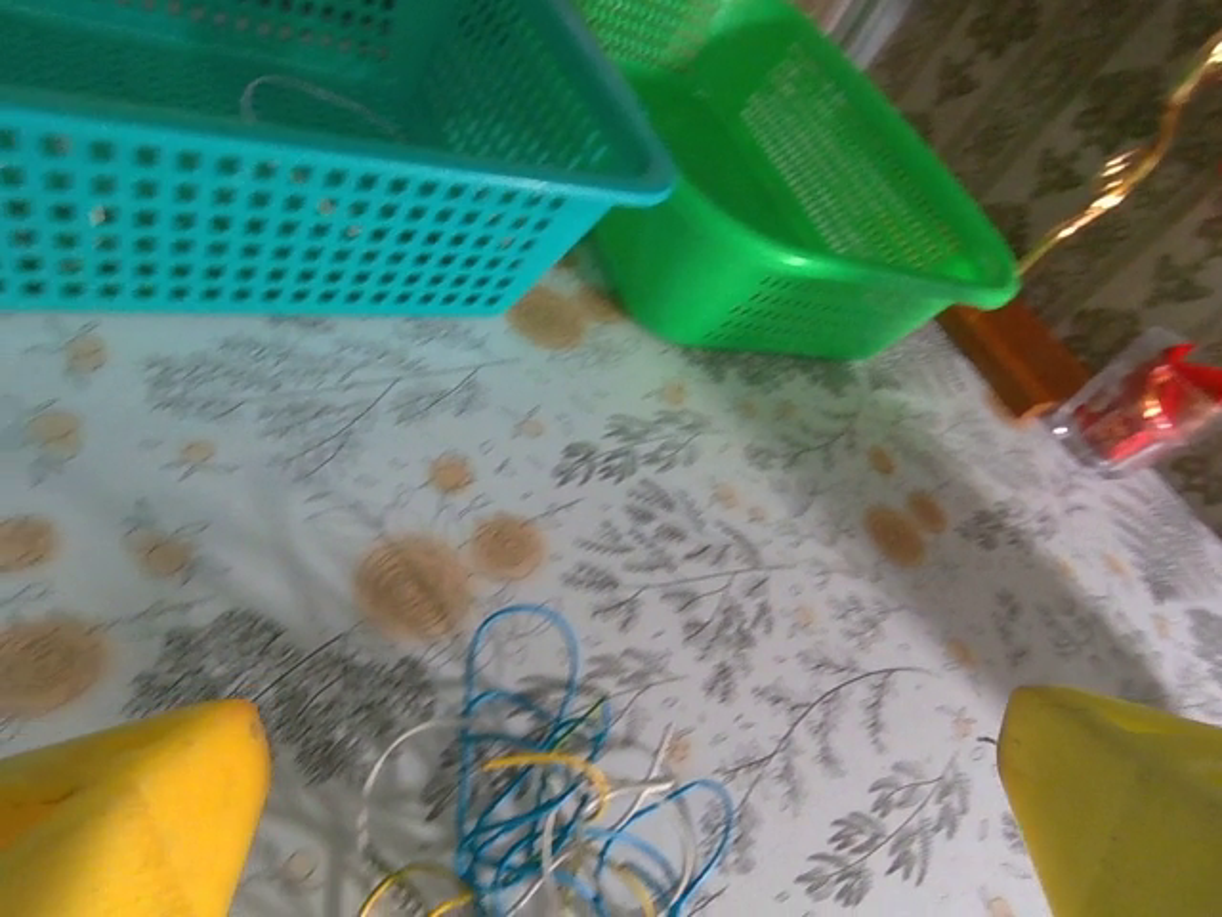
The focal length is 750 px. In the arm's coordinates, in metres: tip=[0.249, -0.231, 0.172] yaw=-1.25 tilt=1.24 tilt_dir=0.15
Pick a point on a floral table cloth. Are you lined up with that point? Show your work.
Floral table cloth: pixel (808, 562)
Where the gripper would land if lowered vertically: below the image
Gap right in the image ≈ 0.167 m
Gap up in the image ≈ 0.169 m
Image right, in the arm's axes = (cos(yaw), sin(yaw)) = (cos(-1.25), sin(-1.25)) = (0.315, -0.949)
Image up, in the arm's axes = (-sin(yaw), cos(yaw)) = (0.949, 0.315)
Move = gap right × image right + gap up × image up = 0.167 × (0.315, -0.949) + 0.169 × (0.949, 0.315) = (0.213, -0.105) m
Target = tip + move = (0.249, -0.231) + (0.213, -0.105) = (0.462, -0.336) m
Distance to move = √(0.213² + (-0.105)²) = 0.237 m
Lined up (within 0.02 m)? 0.237 ≥ 0.02, so no
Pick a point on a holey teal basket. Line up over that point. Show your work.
Holey teal basket: pixel (367, 157)
Where the gripper would land if lowered vertically: below the image
Gap right in the image ≈ -0.066 m
Gap up in the image ≈ 0.181 m
Image right, in the arm's axes = (cos(yaw), sin(yaw)) = (cos(-1.25), sin(-1.25)) = (0.315, -0.949)
Image up, in the arm's axes = (-sin(yaw), cos(yaw)) = (0.949, 0.315)
Move = gap right × image right + gap up × image up = -0.066 × (0.315, -0.949) + 0.181 × (0.949, 0.315) = (0.151, 0.120) m
Target = tip + move = (0.249, -0.231) + (0.151, 0.120) = (0.400, -0.111) m
Distance to move = √(0.151² + 0.120²) = 0.193 m
Lined up before moving (within 0.02 m)? 0.193 ≥ 0.02, so no
